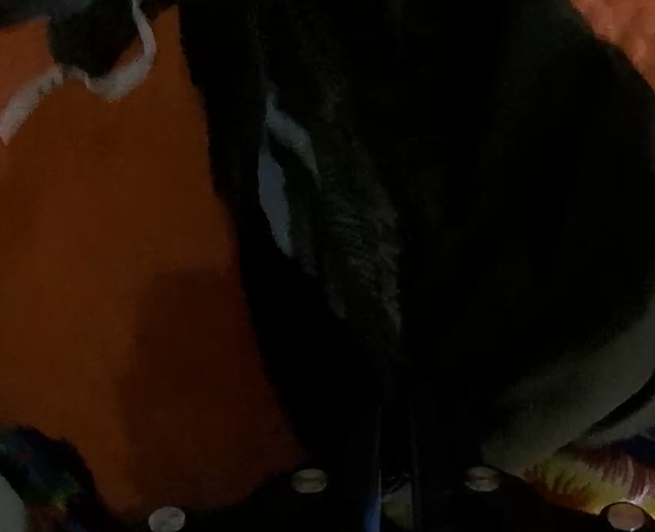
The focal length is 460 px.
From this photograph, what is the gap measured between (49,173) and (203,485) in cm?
30.7

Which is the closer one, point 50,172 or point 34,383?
point 34,383

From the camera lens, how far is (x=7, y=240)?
345 millimetres

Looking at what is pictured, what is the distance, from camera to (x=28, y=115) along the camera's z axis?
0.411 m

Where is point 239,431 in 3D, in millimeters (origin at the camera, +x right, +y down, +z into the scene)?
(-48, 86, 228)

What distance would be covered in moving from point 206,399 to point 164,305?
67mm

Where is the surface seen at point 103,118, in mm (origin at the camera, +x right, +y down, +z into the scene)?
(-205, -130, 366)

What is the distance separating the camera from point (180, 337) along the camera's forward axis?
0.260m

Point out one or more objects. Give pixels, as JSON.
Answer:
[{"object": "black garment", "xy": [433, 137]}]

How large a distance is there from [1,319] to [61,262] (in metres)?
0.080

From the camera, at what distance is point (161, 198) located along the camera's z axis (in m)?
0.309

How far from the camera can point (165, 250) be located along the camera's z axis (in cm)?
28.9

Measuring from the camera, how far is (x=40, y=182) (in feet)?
1.185

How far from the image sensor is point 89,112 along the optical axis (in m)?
0.375

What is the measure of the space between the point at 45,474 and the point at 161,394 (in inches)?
3.83

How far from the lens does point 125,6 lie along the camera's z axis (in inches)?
14.77

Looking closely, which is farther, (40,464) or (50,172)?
(50,172)

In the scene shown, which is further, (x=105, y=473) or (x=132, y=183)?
(x=132, y=183)
